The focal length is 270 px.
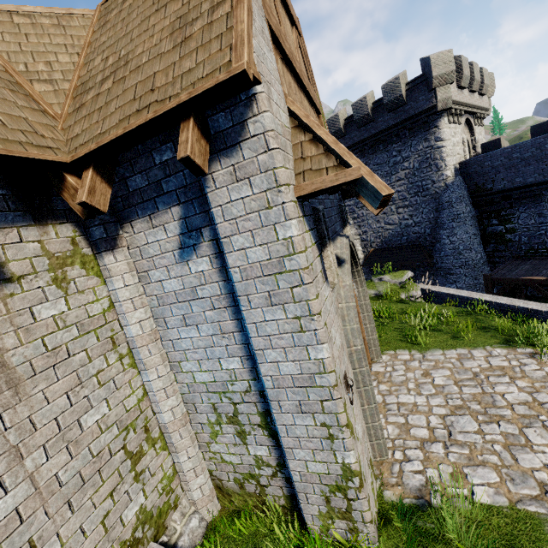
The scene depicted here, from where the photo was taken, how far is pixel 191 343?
4160mm

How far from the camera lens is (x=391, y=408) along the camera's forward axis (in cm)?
610

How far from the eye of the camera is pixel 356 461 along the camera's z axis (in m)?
3.51

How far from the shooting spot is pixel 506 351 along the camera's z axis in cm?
694

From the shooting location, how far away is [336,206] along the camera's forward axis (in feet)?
23.1

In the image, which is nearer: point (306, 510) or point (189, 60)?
point (189, 60)

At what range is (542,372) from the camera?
597 cm

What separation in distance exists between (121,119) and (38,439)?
12.3 ft

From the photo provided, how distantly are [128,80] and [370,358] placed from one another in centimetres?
817

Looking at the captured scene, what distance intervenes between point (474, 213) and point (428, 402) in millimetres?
18623

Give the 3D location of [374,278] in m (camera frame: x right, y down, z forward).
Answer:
(5.07, 0.24, 13.81)

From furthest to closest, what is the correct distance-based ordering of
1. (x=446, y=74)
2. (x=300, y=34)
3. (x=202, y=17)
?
(x=446, y=74)
(x=300, y=34)
(x=202, y=17)

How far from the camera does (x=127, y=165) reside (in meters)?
3.75

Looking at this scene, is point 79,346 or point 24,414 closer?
point 24,414

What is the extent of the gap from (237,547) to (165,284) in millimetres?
4151

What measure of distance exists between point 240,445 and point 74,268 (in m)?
3.60

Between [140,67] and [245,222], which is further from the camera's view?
[140,67]

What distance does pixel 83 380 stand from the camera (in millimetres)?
3561

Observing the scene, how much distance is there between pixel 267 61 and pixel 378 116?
841 inches

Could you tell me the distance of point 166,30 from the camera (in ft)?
11.1

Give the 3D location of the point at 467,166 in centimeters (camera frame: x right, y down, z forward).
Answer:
(1355, -751, 1914)

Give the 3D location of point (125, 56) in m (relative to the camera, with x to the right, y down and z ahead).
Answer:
(-1.99, -2.91, 3.67)

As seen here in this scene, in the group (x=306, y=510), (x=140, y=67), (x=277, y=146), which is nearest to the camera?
(x=277, y=146)
